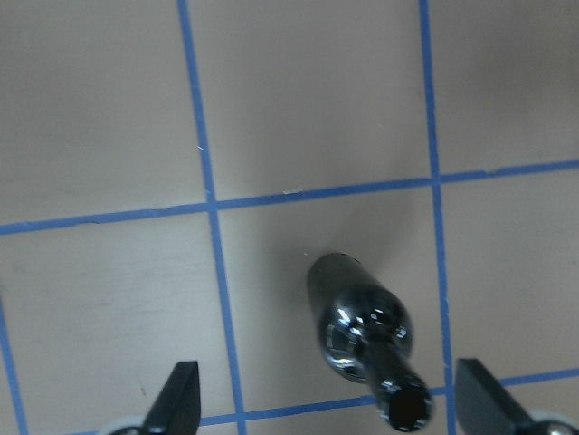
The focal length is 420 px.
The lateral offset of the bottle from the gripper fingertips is 1.5 inches to the right.
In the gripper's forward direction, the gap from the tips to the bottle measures 5.2 inches.
